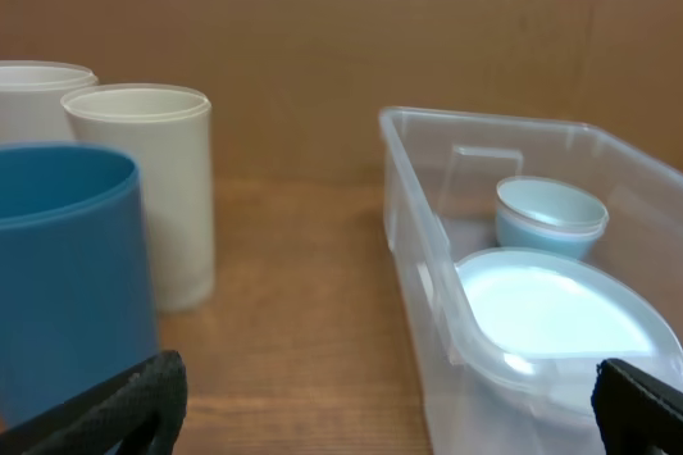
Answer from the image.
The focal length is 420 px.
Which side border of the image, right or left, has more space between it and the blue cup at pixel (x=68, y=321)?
Right.
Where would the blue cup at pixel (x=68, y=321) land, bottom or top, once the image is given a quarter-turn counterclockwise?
Bottom.
